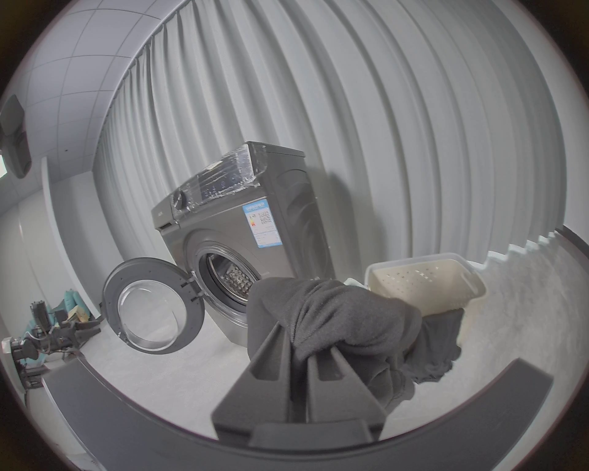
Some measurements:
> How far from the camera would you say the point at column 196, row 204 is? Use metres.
Approximately 0.404 m
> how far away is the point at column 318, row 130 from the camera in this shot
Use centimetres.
Approximately 73.6 cm
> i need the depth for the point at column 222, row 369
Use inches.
Approximately 25.6 in
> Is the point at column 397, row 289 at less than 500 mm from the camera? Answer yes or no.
No
